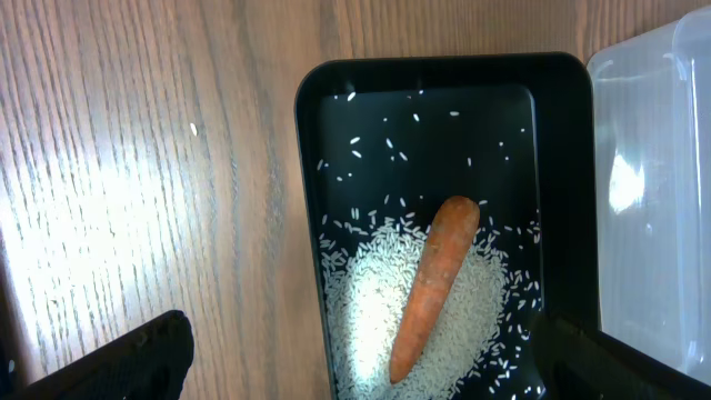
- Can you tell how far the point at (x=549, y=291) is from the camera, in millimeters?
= 274
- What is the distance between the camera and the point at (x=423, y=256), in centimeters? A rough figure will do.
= 23
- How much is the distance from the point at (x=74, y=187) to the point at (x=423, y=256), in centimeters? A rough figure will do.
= 21
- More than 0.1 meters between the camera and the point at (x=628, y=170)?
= yes
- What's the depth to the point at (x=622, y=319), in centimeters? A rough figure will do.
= 28
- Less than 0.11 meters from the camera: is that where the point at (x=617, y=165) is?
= no
